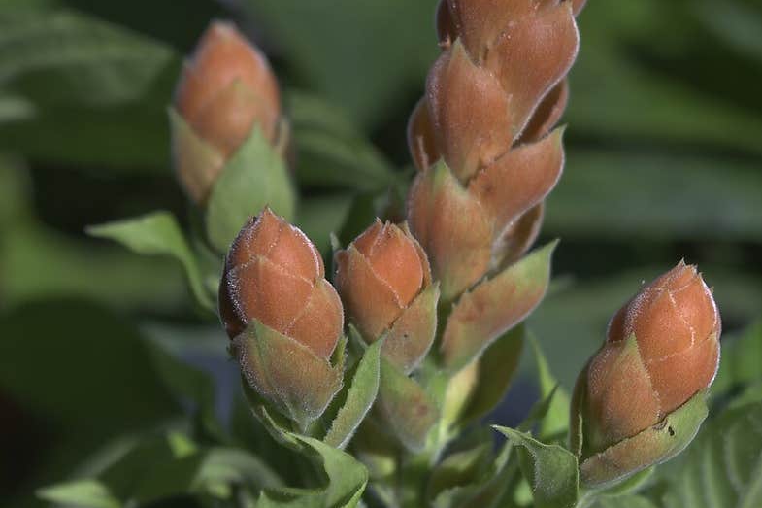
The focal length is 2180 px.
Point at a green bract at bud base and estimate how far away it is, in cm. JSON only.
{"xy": [641, 444], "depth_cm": 36.6}
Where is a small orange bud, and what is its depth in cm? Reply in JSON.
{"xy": [651, 372], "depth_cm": 36.5}
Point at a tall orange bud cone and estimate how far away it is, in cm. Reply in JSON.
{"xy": [511, 40], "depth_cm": 37.5}
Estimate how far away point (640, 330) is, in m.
0.37
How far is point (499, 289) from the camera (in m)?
0.39
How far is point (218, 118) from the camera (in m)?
0.44
